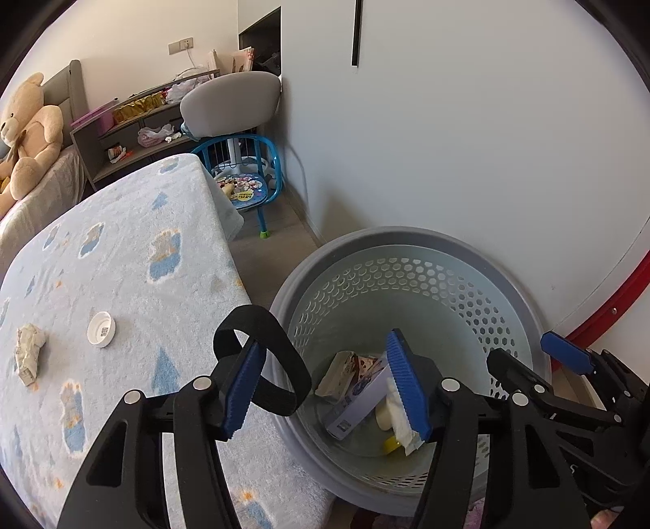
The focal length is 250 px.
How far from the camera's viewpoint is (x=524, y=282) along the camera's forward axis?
0.23 metres

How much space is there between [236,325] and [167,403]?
4.9 cm

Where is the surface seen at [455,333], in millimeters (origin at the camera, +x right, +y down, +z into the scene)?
(172, 73, 298)

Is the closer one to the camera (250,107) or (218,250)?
(218,250)

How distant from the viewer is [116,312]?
203mm

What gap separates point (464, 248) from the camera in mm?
241

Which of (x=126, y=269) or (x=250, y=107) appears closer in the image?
(x=126, y=269)

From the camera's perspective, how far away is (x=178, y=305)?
21.5cm

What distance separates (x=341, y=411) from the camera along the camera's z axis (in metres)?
0.32

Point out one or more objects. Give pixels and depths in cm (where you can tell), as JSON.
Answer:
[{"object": "crumpled paper wad", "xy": [29, 353]}, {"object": "blanket-covered table", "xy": [122, 261], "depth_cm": 24.9}, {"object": "white bottle cap", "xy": [100, 328]}]

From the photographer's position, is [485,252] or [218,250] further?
[485,252]

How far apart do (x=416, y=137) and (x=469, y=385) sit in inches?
14.18

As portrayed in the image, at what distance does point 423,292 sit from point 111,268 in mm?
415

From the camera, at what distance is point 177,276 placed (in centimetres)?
23.7

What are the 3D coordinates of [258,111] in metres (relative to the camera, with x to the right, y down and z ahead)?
(-0.241, -0.592, 0.725)

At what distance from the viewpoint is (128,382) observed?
160 millimetres

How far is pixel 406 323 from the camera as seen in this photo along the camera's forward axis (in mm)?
348

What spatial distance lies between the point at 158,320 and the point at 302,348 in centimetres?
14.9
